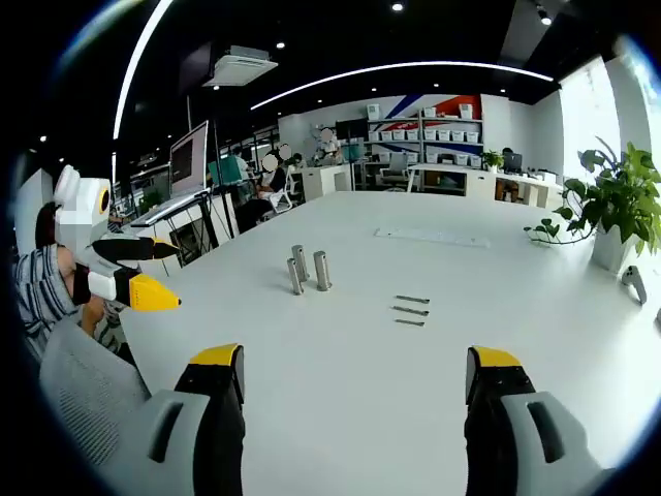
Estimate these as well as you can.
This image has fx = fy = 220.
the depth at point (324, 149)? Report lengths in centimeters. About 454.4 centimeters
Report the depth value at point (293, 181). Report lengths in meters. About 3.691 meters
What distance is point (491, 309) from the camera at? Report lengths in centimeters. About 26.5 centimeters
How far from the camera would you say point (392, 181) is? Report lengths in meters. About 4.543 meters
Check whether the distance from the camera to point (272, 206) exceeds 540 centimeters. No
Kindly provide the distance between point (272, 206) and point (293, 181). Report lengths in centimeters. About 143.2 centimeters
